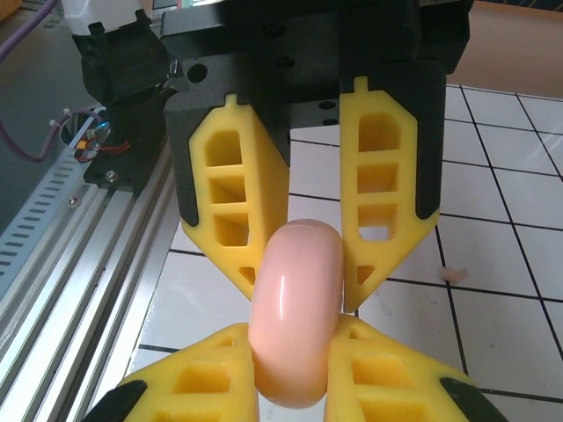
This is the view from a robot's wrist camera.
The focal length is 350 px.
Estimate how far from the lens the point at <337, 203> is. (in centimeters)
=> 42.4 centimeters
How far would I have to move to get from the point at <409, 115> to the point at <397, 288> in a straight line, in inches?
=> 11.9 inches
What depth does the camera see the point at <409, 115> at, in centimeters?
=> 8.9 centimeters
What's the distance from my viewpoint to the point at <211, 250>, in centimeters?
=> 10.4 centimeters
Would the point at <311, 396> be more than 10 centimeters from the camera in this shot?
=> nope
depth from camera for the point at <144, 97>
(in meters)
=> 0.398 meters
